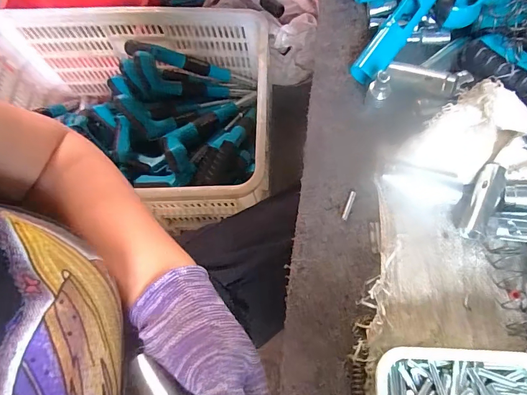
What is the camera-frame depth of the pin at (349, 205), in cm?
33.3
